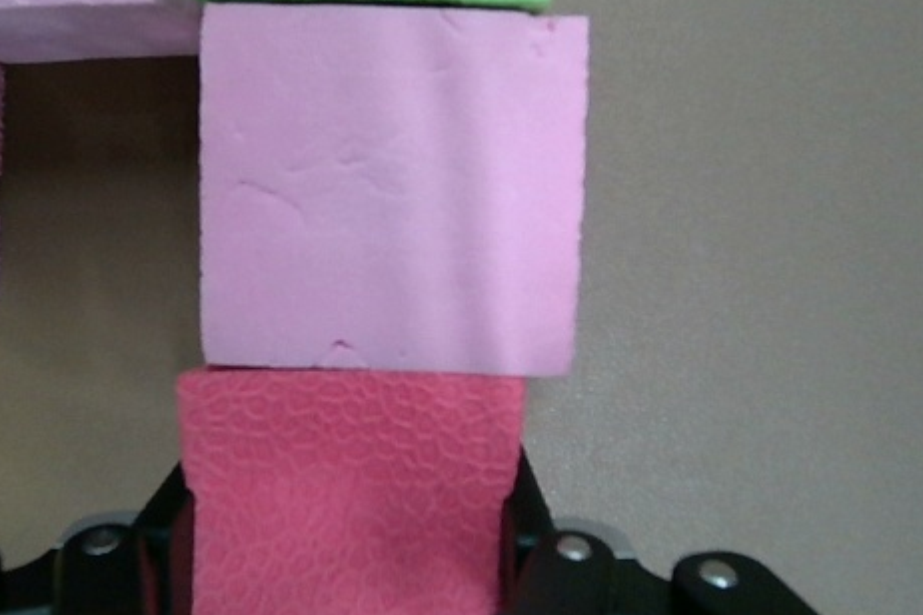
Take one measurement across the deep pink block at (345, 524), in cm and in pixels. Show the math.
Physical size ≈ 5.0 cm
Edge pixels: (196, 524), (498, 524)
Apparent size = 498 - 196 = 302 px
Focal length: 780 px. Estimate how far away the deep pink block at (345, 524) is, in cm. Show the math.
Distance from the camera = focal length * physical size / apparent size = 780 * 5.0 / 302 = 12.9 cm
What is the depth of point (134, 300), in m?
0.19
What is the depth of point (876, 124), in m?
0.18
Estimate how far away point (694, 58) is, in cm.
18.1
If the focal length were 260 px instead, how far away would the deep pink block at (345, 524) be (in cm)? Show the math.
Distance from the camera = focal length * physical size / apparent size = 260 * 5.0 / 302 = 4.3 cm
